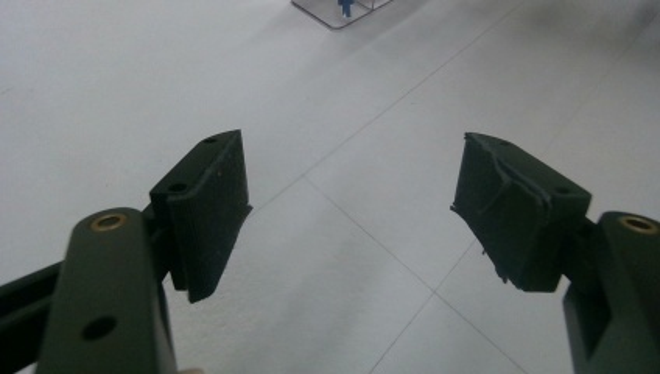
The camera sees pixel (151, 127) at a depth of 20.6 cm.
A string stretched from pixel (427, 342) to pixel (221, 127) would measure 16.4 cm.
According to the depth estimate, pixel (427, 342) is 14.9 cm from the camera.
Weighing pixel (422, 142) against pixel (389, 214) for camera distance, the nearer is pixel (389, 214).
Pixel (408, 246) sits 17.3 cm from the camera.
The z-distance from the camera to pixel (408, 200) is 18.8 cm.
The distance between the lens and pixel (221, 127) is 20.8 cm.
